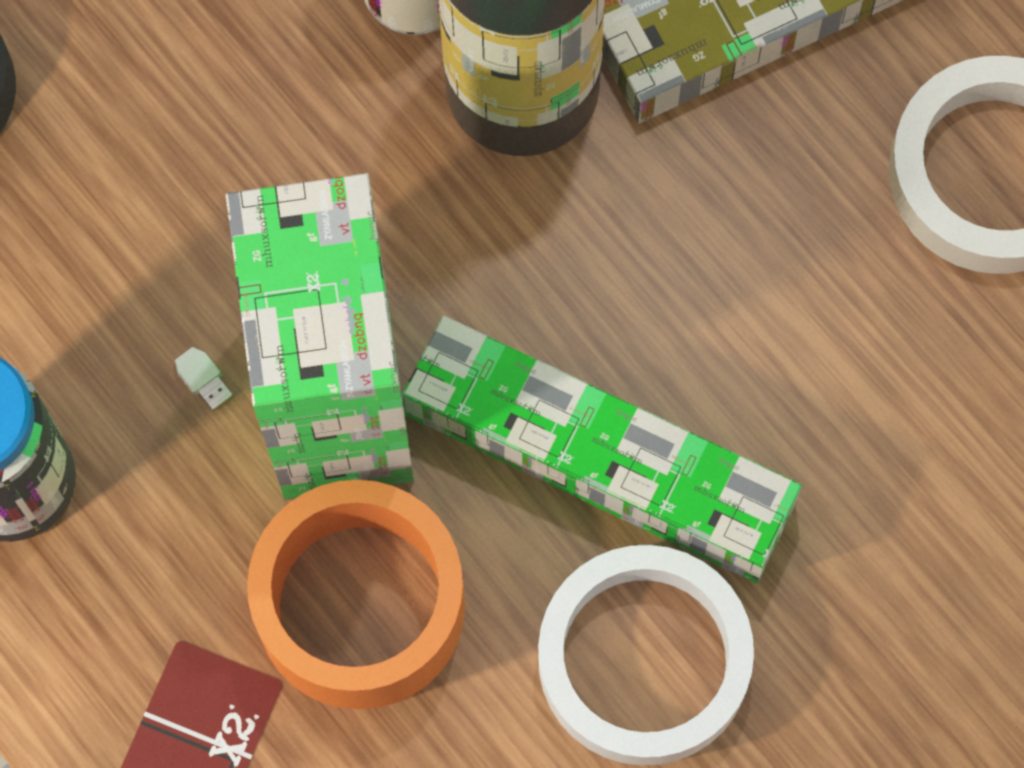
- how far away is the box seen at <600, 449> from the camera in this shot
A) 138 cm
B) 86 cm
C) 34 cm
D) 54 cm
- A
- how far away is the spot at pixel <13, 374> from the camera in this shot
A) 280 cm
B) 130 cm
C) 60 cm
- B
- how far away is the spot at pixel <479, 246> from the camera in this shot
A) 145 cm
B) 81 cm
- A
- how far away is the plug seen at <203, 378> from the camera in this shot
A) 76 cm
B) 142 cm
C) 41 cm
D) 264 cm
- B
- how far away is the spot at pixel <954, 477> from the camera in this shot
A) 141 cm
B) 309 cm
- A
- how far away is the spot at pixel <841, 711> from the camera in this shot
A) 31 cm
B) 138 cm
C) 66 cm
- B
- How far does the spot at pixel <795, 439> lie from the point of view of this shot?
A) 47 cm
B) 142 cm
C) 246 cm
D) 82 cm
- B
